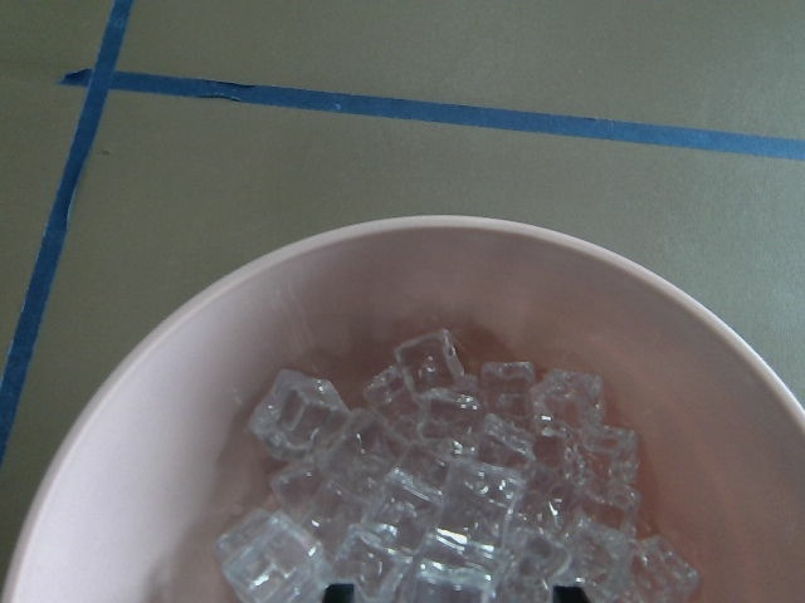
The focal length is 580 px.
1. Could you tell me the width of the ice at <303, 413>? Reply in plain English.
Width-wise, the ice at <303, 413> comes in at 27 mm.
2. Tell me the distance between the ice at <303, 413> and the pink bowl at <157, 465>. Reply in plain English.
The pink bowl at <157, 465> lies at a distance from the ice at <303, 413> of about 49 mm.
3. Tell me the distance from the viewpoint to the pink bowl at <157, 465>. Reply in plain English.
The camera is separated from the pink bowl at <157, 465> by 171 mm.
